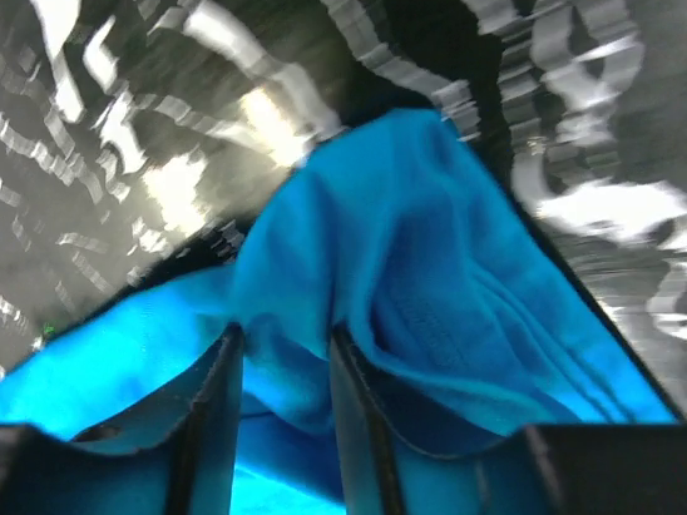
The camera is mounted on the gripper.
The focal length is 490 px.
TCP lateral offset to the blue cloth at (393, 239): Right: 3 centimeters
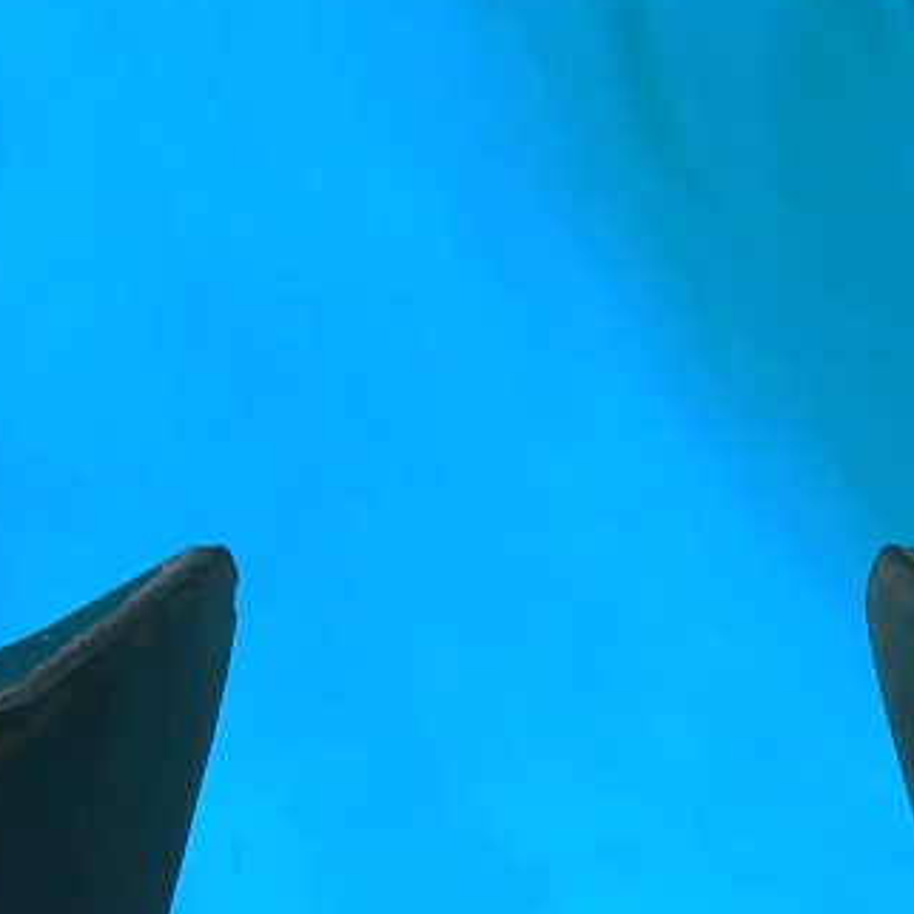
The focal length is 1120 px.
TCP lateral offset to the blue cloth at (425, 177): Left: 4 centimeters
